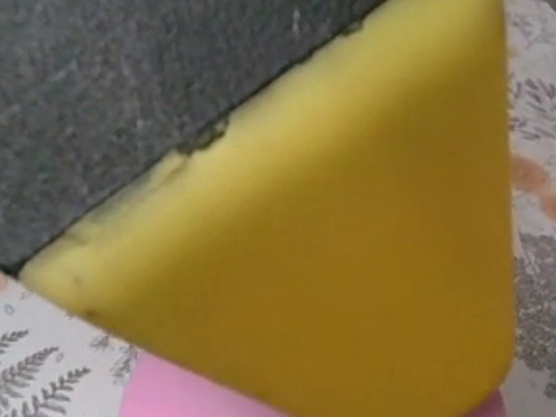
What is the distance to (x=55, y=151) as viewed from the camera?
0.149 feet

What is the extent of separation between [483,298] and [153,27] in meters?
0.035

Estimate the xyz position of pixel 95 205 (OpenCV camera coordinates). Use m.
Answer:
(-0.011, 0.000, 0.046)

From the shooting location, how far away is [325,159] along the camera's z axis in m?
0.046

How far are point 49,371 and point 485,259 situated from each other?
0.335 meters

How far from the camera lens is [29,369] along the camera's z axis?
360 millimetres

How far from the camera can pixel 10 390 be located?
35.1cm

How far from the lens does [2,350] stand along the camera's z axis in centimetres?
36.5

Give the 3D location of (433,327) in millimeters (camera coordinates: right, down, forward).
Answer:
(13, 10, 61)

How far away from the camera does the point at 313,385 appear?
0.060m

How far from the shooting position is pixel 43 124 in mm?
45

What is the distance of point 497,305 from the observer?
6.4cm

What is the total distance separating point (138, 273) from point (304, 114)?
0.047 feet

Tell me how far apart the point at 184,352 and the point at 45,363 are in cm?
33.3

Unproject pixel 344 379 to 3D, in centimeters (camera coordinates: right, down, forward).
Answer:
(0.5, 1.4, 6.0)

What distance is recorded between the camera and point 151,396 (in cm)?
7.5

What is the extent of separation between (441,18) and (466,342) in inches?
1.17
